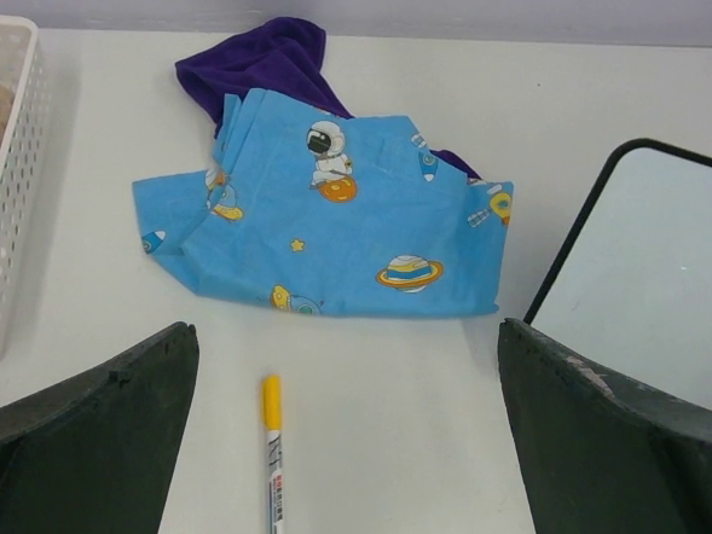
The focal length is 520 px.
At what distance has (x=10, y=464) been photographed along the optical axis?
2.63 inches

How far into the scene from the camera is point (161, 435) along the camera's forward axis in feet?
0.391

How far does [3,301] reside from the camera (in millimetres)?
384

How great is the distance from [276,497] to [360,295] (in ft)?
0.552

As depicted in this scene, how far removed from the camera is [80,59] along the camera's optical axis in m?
0.536

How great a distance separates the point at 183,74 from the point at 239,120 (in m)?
0.093

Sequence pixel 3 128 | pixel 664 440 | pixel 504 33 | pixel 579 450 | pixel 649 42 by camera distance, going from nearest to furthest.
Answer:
pixel 664 440 → pixel 579 450 → pixel 3 128 → pixel 504 33 → pixel 649 42

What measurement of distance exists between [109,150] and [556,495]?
19.49 inches

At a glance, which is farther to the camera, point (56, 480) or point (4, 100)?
point (4, 100)

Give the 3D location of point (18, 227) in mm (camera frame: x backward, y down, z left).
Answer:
(-415, -32, 271)

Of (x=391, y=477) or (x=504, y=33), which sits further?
(x=504, y=33)

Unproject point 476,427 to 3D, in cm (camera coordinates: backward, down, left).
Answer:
(-42.3, 13.0, -9.8)

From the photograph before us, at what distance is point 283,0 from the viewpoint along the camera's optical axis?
58.7 cm

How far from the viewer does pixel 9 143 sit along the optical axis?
380mm

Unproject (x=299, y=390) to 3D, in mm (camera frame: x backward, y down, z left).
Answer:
(-413, 98, 45)

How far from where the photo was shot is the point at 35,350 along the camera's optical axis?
1.284 feet

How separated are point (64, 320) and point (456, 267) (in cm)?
32.4

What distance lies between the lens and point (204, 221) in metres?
0.446

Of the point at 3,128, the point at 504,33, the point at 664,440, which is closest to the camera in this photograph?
the point at 664,440

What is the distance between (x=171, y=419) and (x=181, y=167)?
409 mm

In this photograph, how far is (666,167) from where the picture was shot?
1.044 ft

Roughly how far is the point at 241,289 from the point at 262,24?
13.72 inches

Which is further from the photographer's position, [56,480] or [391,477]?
[391,477]
